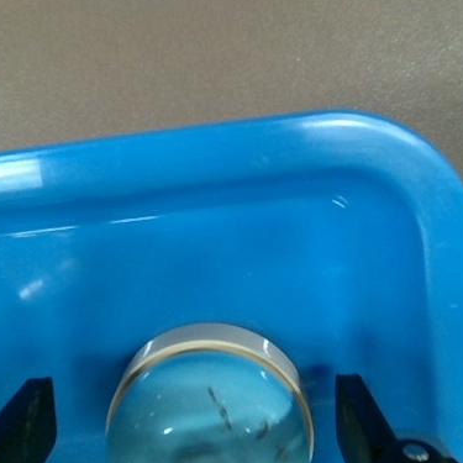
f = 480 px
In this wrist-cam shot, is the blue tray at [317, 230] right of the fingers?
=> Yes
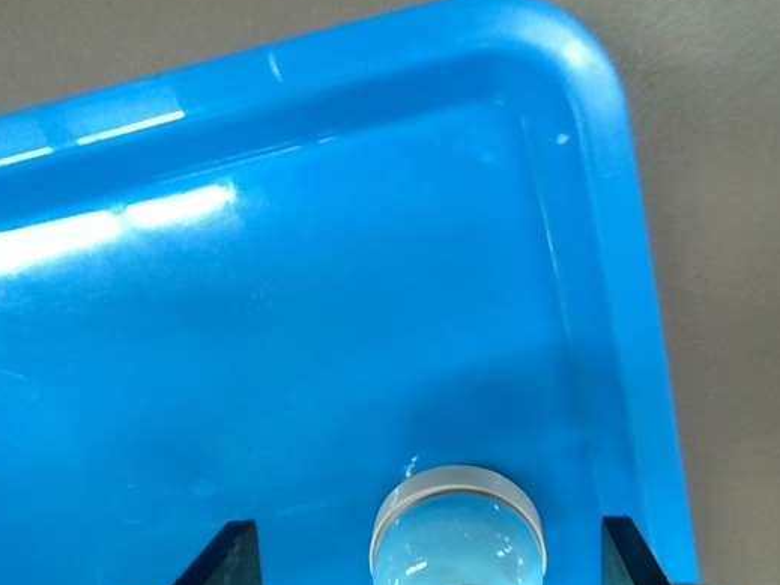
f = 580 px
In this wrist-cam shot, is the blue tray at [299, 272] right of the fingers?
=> No
